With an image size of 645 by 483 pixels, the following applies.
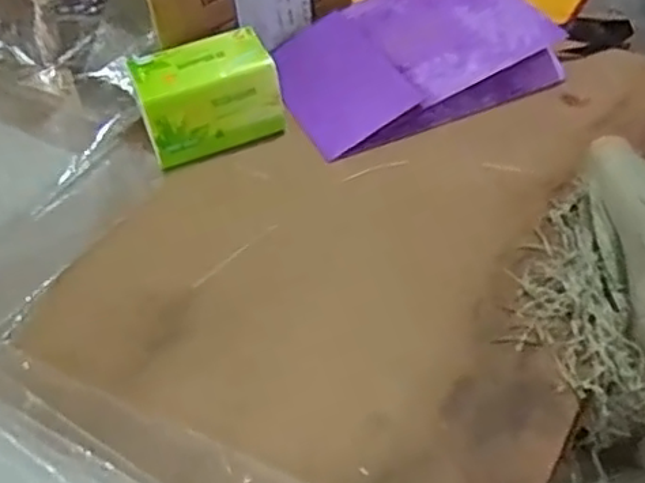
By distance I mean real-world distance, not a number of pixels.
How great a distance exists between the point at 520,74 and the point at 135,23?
37.8cm

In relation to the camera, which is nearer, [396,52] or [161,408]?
[161,408]

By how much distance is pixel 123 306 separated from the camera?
1.978 ft

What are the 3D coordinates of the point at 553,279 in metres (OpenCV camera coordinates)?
(0.174, 0.029, 0.589)

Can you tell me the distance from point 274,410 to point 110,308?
0.160m

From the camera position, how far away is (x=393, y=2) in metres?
0.831

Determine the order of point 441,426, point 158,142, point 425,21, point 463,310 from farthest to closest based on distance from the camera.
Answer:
1. point 425,21
2. point 158,142
3. point 463,310
4. point 441,426

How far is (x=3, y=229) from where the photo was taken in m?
0.695

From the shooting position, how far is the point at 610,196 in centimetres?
58.3

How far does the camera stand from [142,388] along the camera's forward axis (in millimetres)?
548

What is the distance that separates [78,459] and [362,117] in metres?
0.409

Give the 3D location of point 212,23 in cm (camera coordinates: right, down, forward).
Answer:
(-11.1, -22.0, 76.8)

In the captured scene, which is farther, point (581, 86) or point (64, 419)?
point (581, 86)

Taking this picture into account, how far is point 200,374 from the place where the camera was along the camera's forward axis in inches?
22.03

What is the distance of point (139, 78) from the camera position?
70.2 centimetres

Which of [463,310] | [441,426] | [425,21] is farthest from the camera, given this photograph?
[425,21]

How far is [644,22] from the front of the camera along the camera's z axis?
78.38 inches

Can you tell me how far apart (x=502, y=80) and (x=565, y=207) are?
0.166m

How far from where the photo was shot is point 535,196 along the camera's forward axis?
658 millimetres

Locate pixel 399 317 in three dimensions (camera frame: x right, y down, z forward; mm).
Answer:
(58, 57, 581)

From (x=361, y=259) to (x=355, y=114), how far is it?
0.186 metres

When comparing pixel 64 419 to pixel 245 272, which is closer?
pixel 64 419

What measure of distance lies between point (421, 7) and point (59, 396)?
1.747 ft
